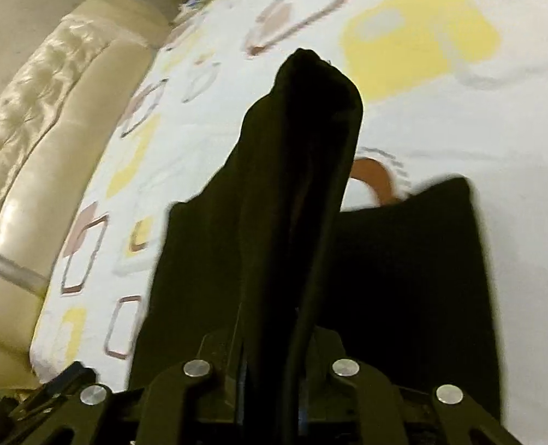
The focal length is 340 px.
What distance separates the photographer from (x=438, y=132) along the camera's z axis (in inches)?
9.23

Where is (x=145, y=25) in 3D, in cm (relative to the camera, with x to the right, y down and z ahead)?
(-69.0, -105.4, 148.4)

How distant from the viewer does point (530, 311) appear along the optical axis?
0.140 meters

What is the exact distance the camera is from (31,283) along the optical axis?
0.862 meters

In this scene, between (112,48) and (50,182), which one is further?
(112,48)

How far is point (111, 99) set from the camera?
1262 mm

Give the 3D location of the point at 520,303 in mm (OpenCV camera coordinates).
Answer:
(137, 46, 146)

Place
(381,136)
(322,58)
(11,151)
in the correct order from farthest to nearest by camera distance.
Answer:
(11,151), (322,58), (381,136)

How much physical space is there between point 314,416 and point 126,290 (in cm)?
49.7

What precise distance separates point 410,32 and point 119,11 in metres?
1.734

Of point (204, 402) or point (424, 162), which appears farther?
point (424, 162)

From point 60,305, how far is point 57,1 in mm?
1862

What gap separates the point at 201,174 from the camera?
480 millimetres

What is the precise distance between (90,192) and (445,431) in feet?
3.839

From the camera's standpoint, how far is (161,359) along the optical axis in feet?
0.861

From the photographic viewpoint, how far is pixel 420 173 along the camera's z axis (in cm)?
23.2

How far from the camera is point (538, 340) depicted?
0.129m

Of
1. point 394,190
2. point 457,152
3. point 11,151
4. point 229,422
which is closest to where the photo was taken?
point 229,422

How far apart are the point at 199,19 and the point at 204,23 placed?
23.7 cm

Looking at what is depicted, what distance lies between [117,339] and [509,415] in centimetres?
48.7

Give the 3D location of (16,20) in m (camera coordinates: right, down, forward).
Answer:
(-1.437, -1.120, 1.193)

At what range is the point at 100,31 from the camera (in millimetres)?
1323

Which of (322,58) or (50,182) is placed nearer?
(322,58)
